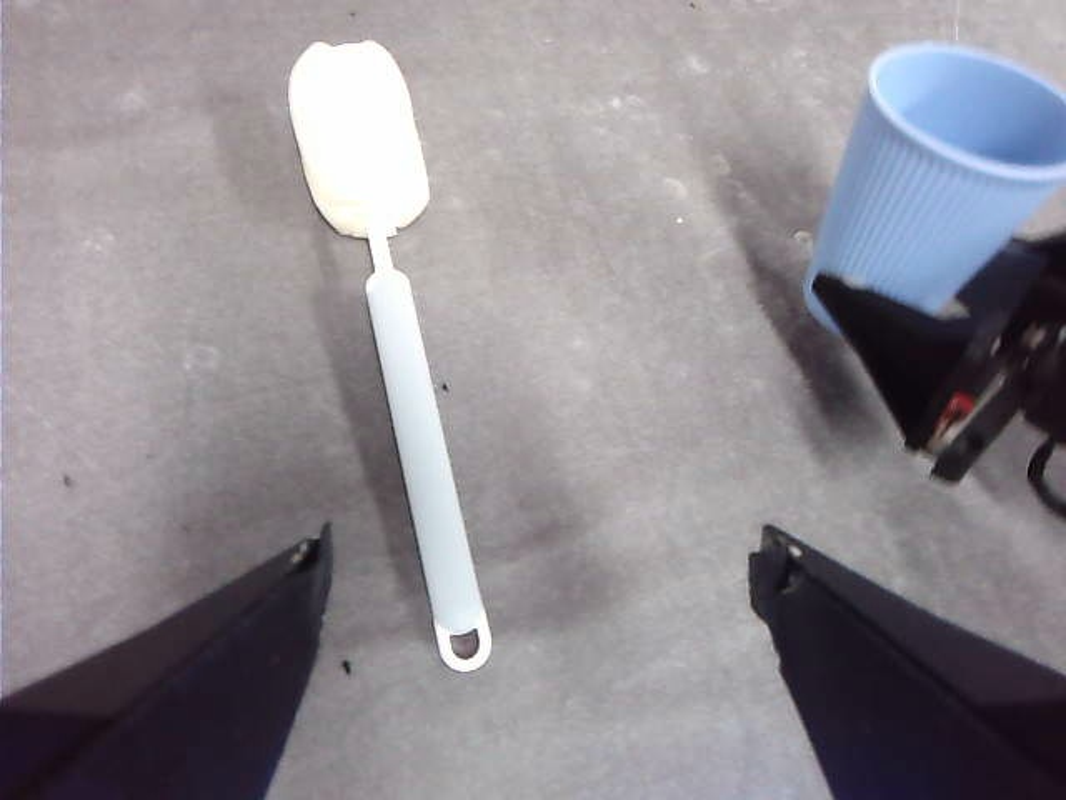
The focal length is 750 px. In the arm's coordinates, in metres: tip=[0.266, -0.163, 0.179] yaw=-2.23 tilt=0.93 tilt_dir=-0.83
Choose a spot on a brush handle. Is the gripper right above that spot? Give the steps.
Brush handle: pixel (457, 607)
Spot straight below the gripper: (441, 716)
Error right in the image ≈ 0.002 m
Error up in the image ≈ 0.035 m
Image right, in the arm's axes = (cos(yaw), sin(yaw)) = (cos(-2.23), sin(-2.23)) = (-0.612, -0.790)
Image up, in the arm's axes = (-sin(yaw), cos(yaw)) = (0.790, -0.612)
Move = error right × image right + error up × image up = 0.002 × (-0.612, -0.790) + 0.035 × (0.790, -0.612) = (0.026, -0.023) m
Goal = tip + move = (0.266, -0.163) + (0.026, -0.023) = (0.292, -0.186) m
Distance to move = √(0.026² + (-0.023)²) = 0.035 m
Lined up (within 0.02 m)? 0.035 ≥ 0.02, so no
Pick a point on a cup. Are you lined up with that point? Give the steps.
Cup: pixel (890, 242)
Spot straight below the gripper: (441, 716)
Error right in the image ≈ 0.153 m
Error up in the image ≈ 0.162 m
Image right, in the arm's axes = (cos(yaw), sin(yaw)) = (cos(-2.23), sin(-2.23)) = (-0.612, -0.790)
Image up, in the arm's axes = (-sin(yaw), cos(yaw)) = (0.790, -0.612)
Move = error right × image right + error up × image up = 0.153 × (-0.612, -0.790) + 0.162 × (0.790, -0.612) = (0.034, -0.220) m
Goal = tip + move = (0.266, -0.163) + (0.034, -0.220) = (0.300, -0.383) m
Distance to move = √(0.034² + (-0.220)²) = 0.223 m
Lined up (within 0.02 m)? 0.223 ≥ 0.02, so no
